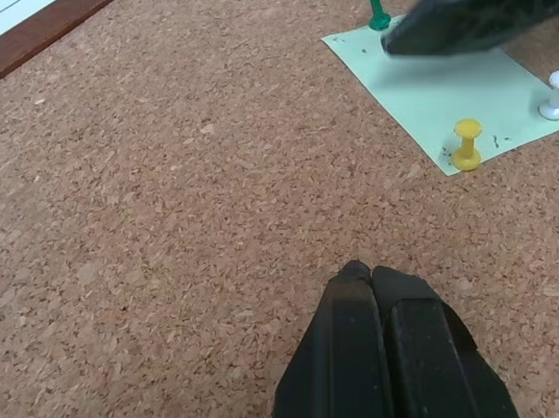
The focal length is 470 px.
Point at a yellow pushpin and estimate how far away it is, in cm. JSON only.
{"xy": [467, 159], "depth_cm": 12.6}
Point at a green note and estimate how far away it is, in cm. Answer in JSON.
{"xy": [427, 94], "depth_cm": 14.5}
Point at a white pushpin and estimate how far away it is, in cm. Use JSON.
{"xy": [554, 109], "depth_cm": 13.7}
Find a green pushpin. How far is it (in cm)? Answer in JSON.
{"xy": [379, 22], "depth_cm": 16.5}
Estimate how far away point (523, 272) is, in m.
0.108
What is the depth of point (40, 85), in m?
0.154
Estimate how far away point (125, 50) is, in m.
0.164
